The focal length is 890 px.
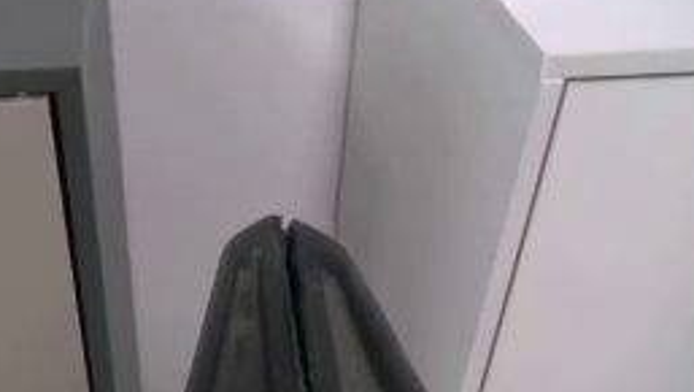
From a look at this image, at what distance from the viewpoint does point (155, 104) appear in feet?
2.131

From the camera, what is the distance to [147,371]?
80.0cm

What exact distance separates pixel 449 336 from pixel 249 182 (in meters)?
0.277

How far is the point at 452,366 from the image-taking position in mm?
473

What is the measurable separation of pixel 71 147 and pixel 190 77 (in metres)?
0.298

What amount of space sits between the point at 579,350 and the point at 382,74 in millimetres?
213

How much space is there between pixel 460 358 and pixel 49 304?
0.209m

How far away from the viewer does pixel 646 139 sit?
1.297 ft

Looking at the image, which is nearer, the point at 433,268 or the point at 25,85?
the point at 25,85

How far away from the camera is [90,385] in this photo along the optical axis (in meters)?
0.434

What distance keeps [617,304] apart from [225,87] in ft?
1.080

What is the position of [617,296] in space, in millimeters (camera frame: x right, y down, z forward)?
(129, 50, 446)

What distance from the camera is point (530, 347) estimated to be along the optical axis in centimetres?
45.6

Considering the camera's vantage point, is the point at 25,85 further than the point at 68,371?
No

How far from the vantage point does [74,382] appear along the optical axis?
16.73 inches

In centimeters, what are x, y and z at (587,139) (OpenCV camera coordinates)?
(9.8, -2.2, 38.8)

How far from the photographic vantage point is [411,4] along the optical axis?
1.701 ft

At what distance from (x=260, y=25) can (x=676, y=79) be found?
1.063 ft

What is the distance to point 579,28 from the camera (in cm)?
38.6

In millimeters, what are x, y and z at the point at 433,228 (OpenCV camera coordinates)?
(45, 19, 491)
